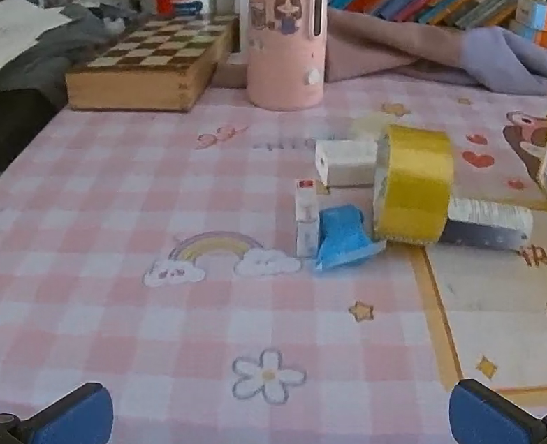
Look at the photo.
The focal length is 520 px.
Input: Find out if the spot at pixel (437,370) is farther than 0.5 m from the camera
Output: No
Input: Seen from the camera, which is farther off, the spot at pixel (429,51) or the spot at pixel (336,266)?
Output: The spot at pixel (429,51)
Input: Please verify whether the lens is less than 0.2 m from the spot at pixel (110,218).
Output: No
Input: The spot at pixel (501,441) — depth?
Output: 0.104 m
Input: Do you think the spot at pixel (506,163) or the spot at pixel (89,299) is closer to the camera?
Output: The spot at pixel (89,299)
